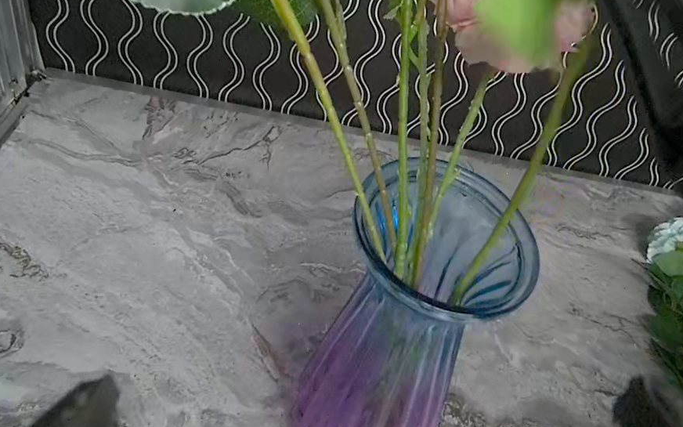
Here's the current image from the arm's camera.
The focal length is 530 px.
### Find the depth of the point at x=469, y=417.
Measured from the camera, the point at x=469, y=417 is 45.4 cm away.

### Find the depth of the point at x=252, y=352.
Measured from the camera, the point at x=252, y=352 is 45.5 cm away.

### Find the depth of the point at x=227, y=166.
Measured from the camera, the point at x=227, y=166 is 58.4 cm away.

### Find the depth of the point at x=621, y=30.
Measured from the camera, the point at x=621, y=30 is 16.3 cm away.

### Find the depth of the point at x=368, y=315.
Measured from the camera, the point at x=368, y=315 is 31.0 cm away.

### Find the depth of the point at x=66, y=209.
Measured from the camera, the point at x=66, y=209 is 50.8 cm away.

